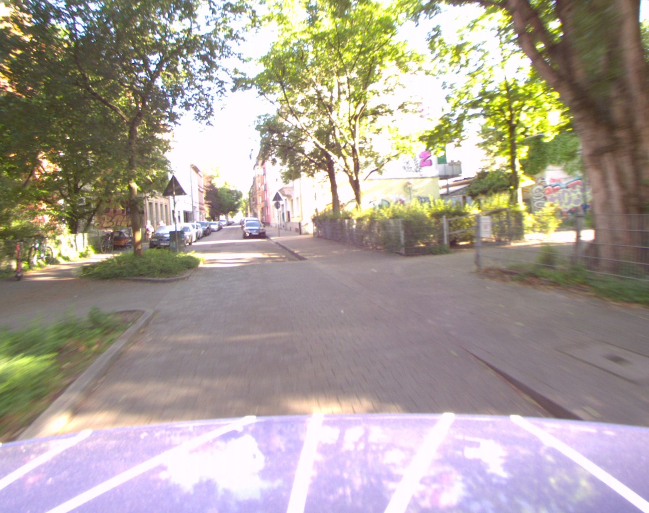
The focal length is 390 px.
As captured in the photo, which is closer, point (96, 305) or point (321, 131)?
point (96, 305)

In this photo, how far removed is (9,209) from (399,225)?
47.0 feet

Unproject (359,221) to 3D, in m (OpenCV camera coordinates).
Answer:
(1.40, -1.45, 15.41)

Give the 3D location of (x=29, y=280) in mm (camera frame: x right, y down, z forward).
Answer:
(-9187, 724, 12038)

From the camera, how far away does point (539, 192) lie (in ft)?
66.9

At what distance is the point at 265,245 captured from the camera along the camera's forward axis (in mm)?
24166

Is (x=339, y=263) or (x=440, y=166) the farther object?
(x=440, y=166)

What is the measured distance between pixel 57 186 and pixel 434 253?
67.2 feet

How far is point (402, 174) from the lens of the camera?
30207 mm

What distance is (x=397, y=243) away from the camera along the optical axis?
1191cm

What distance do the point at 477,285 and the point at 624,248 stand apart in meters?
2.42

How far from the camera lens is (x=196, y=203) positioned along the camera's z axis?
63.2 metres

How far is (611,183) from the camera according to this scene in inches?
237

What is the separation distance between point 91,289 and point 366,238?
9236mm

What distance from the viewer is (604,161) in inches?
234

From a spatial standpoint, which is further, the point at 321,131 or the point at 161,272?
the point at 321,131

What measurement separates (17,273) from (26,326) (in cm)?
672

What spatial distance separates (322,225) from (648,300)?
59.8 ft

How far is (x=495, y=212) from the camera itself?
13.1 m

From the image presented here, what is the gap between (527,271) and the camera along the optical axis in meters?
6.84

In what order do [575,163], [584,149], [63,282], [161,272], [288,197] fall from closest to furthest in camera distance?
[584,149]
[575,163]
[161,272]
[63,282]
[288,197]

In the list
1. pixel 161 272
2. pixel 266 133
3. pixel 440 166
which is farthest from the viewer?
pixel 440 166

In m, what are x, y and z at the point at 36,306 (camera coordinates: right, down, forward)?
(-6.08, 1.04, 8.20)
